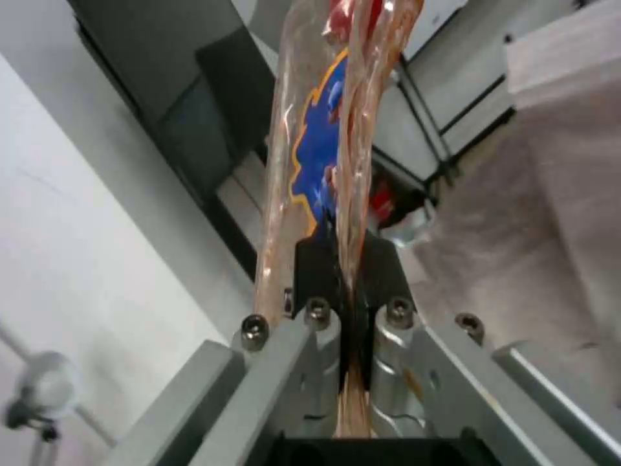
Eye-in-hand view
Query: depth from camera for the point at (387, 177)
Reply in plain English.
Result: In this image, the depth of the point at (387, 177) is roughly 2.764 metres.
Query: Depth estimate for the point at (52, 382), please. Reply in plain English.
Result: The z-distance from the camera to the point at (52, 382) is 0.715 metres.
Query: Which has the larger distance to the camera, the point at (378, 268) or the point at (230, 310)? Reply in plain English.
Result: For the point at (378, 268) versus the point at (230, 310), the deeper object is the point at (230, 310).
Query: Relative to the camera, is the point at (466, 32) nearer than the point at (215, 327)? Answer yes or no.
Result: No.
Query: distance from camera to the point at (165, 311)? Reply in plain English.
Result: The camera's distance to the point at (165, 311) comes out to 0.804 metres.
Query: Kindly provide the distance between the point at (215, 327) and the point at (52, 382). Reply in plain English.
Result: The actual distance between the point at (215, 327) and the point at (52, 382) is close to 0.367 metres.
